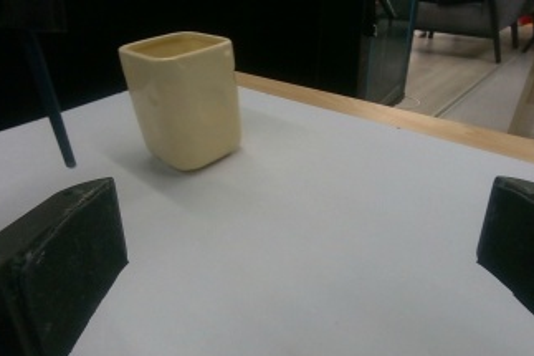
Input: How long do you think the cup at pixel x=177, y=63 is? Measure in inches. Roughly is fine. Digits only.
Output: 5
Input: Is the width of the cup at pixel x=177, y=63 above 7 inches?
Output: no
